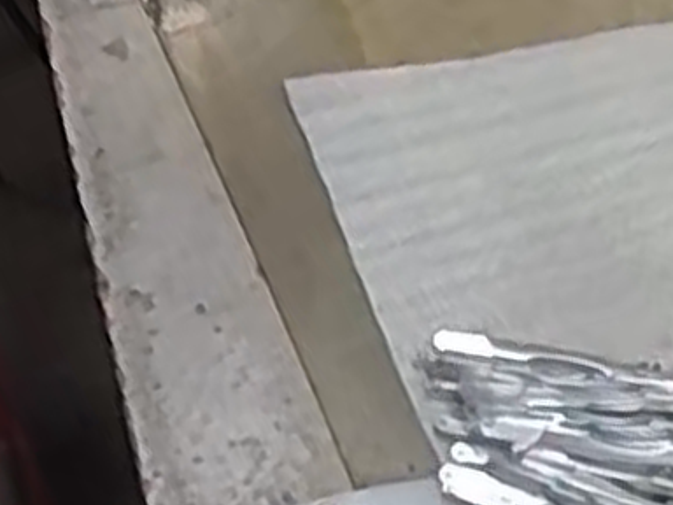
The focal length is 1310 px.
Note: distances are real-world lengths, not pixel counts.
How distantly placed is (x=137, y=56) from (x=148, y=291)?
109mm

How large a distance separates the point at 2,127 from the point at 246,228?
38.45 inches

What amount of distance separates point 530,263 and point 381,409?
0.080 metres

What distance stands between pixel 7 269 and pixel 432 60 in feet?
2.625

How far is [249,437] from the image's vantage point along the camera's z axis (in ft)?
1.416

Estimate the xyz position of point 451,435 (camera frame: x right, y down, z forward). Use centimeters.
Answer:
(3.7, 5.8, 42.5)

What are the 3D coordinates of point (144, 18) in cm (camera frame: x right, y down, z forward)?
(-7.6, -9.3, 52.2)

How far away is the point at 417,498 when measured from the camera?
16.36 inches

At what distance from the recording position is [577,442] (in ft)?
1.375

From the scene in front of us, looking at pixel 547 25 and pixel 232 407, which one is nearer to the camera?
pixel 232 407

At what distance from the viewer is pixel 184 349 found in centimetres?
44.9

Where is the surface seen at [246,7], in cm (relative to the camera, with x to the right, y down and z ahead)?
(-3.7, -9.9, 53.1)

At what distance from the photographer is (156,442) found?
1.401 feet

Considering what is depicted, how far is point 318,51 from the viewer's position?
1.697 ft

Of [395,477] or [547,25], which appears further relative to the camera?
[547,25]

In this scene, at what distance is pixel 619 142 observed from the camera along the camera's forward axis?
0.498 m

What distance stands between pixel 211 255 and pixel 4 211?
77.7 cm

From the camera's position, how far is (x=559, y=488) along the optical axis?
1.359ft

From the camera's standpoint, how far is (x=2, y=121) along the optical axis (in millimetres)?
1386

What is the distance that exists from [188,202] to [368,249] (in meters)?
0.067
